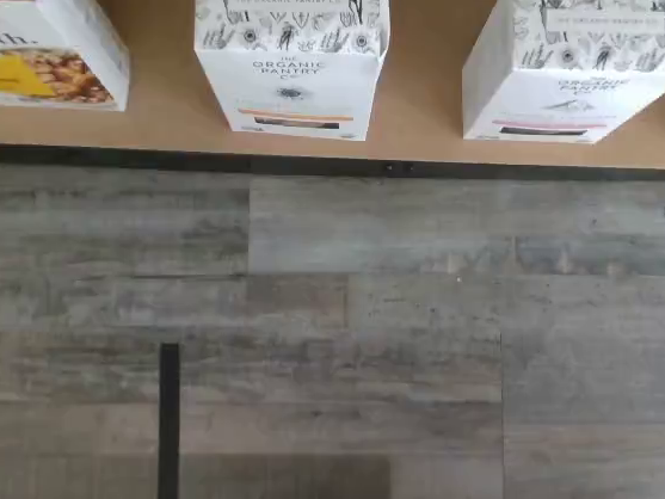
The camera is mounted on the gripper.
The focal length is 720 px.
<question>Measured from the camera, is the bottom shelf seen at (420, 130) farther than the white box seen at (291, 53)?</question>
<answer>Yes</answer>
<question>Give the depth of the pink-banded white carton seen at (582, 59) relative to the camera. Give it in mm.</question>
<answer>469 mm</answer>
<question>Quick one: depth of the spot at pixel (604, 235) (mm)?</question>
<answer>707 mm</answer>
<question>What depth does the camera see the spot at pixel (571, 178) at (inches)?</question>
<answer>27.8 in</answer>
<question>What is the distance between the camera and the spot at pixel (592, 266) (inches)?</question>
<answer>27.6 in</answer>
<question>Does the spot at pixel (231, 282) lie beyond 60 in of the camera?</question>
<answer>No</answer>
